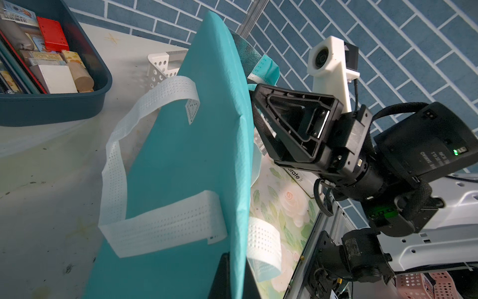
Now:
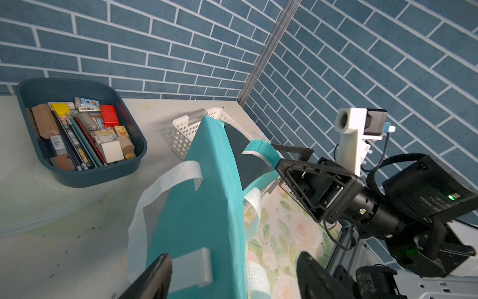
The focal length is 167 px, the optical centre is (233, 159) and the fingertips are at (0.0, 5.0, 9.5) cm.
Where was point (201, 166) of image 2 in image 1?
[197, 85]
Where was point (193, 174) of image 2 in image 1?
[186, 94]
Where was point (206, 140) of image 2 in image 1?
[209, 42]
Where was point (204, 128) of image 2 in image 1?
[206, 26]
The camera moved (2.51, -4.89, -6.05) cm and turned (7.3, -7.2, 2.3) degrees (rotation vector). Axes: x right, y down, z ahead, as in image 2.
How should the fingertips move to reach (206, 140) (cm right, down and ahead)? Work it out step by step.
Match in image 1: (209, 42)
Lens distortion: small
Corrected for the turn = (209, 42) rotated by (-7.3, 7.2, -2.3) degrees = (227, 73)
Disparity in y = 73 - 140 = -67 px
Pixels from centre = 73 - 159 = -86 px
Depth = (focal length · move down - pixels from centre · move ahead) / disparity = (167 · (-4.89) - (-86) · (-6.05)) / (-67) = (-816.63 - 520.3) / (-67) = -1336.93 / (-67) = 20.0 cm
Right of the camera ≈ -3.3 cm
Down from the camera ≈ -2.1 cm
Offset = (right, down, depth) - fingertips = (-3.3, -2.1, 20.0) - (0.0, 5.0, 9.5) = (-3.3, -7.1, 10.5) cm
Between the fingers? no
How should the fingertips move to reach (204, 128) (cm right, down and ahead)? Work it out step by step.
Match in image 1: (206, 26)
Lens distortion: small
Corrected for the turn = (206, 26) rotated by (-7.3, 7.2, -2.3) degrees = (224, 60)
Disparity in y = 60 - 128 = -68 px
Pixels from centre = 60 - 159 = -99 px
Depth = (focal length · move down - pixels from centre · move ahead) / disparity = (167 · (-4.89) - (-99) · (-6.05)) / (-68) = (-816.63 - 598.95) / (-68) = -1415.58 / (-68) = 20.8 cm
Right of the camera ≈ -3.7 cm
Down from the camera ≈ -3.7 cm
Offset = (right, down, depth) - fingertips = (-3.7, -3.7, 20.8) - (0.0, 5.0, 9.5) = (-3.7, -8.7, 11.3) cm
Between the fingers? no
